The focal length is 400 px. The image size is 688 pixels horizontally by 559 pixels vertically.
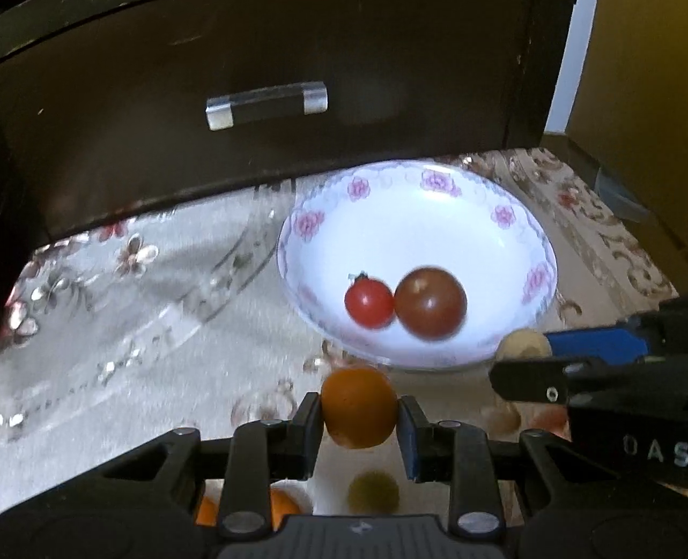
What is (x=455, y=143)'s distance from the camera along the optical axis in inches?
13.71

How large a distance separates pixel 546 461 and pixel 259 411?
17.0 cm

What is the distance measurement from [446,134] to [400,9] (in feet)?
0.417

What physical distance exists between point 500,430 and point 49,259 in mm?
377

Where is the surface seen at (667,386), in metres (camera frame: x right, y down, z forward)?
(0.085, 0.026, 0.077)

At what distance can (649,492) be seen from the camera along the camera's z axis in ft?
0.165

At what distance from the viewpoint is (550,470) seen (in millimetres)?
67

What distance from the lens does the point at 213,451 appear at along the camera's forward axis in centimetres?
9.0

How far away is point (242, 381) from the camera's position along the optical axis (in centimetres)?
22.4

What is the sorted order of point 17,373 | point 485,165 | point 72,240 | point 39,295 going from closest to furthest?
point 17,373 < point 39,295 < point 72,240 < point 485,165

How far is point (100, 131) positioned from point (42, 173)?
0.068m

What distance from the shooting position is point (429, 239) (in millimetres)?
286

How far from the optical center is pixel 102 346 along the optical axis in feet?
0.778

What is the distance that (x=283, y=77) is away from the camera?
10.71 inches

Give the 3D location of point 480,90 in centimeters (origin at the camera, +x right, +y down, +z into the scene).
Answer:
(11.9, -17.1, 31.3)

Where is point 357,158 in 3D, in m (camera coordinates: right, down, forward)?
(0.011, -0.107, 0.339)

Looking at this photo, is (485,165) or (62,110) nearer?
(62,110)

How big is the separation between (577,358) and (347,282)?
164 millimetres

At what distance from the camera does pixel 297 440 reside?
0.104m

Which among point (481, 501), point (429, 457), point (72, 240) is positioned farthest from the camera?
point (72, 240)

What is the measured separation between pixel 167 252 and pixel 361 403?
0.737 ft

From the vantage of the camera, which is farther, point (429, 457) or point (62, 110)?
point (62, 110)

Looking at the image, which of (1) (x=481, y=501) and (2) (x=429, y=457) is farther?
(2) (x=429, y=457)
